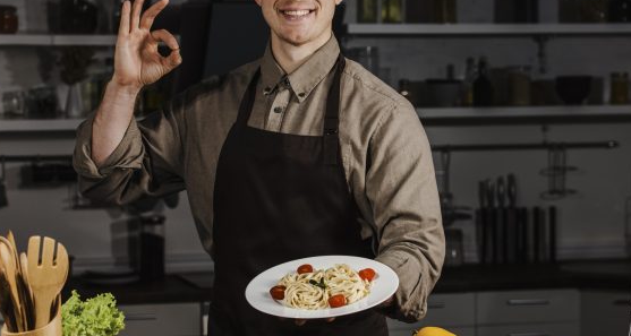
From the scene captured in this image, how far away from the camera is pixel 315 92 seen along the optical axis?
2.70 m

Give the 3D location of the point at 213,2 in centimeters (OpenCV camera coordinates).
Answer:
(-41, -67, 448)

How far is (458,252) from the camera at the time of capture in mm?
5085

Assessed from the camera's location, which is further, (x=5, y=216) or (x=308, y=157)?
(x=5, y=216)

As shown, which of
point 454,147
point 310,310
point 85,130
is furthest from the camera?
point 454,147

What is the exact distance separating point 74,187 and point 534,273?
2109 mm

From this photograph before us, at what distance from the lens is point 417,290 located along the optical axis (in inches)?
92.5

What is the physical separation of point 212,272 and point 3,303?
342 centimetres

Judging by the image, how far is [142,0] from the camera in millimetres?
2455

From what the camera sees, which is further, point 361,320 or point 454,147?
point 454,147

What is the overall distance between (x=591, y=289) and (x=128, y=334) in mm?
1978

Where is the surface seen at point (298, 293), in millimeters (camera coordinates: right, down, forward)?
(-33, 244, 2173)

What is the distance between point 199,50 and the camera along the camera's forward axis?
14.8ft

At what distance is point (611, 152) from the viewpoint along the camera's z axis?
221 inches

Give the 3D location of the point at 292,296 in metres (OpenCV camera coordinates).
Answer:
(-0.04, 0.25, 2.17)

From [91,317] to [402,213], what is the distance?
2.47 ft

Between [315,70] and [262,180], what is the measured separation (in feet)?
0.97

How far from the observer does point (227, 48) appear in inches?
176

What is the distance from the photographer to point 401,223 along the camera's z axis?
2.48m

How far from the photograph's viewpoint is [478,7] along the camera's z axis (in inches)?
215

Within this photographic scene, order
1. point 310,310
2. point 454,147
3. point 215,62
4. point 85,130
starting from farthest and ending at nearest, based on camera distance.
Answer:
point 454,147
point 215,62
point 85,130
point 310,310

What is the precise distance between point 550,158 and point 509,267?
0.71 metres
